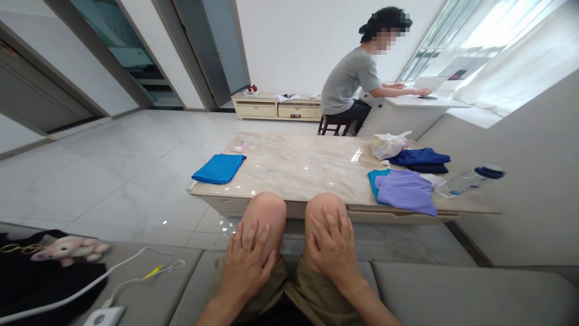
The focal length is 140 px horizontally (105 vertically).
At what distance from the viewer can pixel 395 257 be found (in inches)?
31.35

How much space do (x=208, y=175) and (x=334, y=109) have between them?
1.22 m

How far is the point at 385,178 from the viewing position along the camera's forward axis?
0.65m

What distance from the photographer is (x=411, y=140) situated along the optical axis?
3.760ft

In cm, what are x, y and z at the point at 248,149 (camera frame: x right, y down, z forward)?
(-25.2, -11.8, 90.8)

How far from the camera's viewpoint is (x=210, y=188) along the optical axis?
25.71 inches

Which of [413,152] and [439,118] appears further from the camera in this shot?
[439,118]

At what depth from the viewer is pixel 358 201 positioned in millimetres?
602

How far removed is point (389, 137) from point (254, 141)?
2.734ft

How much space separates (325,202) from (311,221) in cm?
7.5

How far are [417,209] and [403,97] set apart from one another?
1.11 metres

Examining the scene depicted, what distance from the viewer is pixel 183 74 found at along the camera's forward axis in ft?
6.75

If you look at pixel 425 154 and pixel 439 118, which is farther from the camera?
pixel 439 118

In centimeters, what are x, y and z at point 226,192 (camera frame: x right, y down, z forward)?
(-27.4, 17.3, 63.3)

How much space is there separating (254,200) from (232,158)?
46.5 centimetres

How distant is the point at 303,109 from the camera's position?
205.3cm

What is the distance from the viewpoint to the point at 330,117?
1.36m

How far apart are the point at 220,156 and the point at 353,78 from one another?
119.7 cm

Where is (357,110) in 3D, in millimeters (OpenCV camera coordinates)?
(661, -667, 1328)

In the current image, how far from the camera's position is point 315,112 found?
2.09 m
